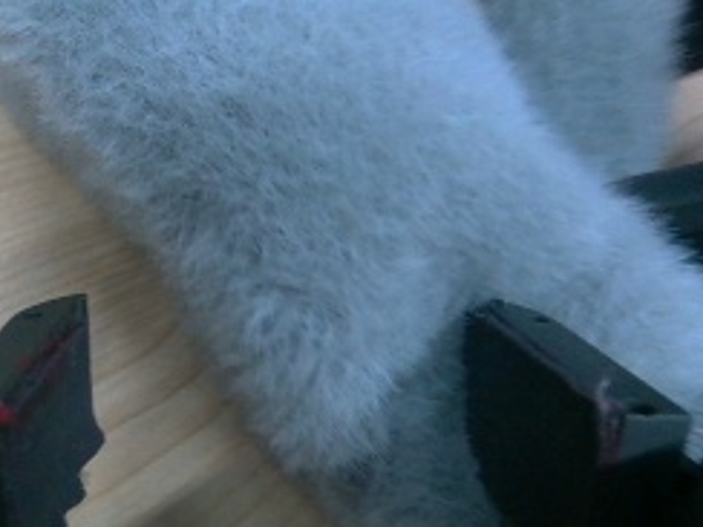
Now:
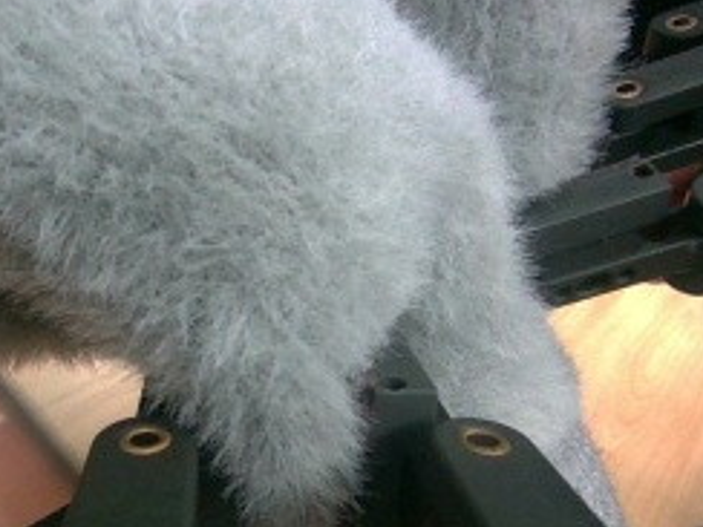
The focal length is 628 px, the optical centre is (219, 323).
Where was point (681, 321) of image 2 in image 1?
out of view
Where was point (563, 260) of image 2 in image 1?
moved
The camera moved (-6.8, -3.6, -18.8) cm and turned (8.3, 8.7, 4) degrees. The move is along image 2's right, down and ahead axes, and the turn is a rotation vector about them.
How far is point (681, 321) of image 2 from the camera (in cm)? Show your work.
In image 1: out of view, so can't triangulate
Depth by eye ≈ 46.3 cm
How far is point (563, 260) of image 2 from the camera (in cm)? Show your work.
In image 1: it moved, so can't triangulate
Depth by eye ≈ 10.6 cm
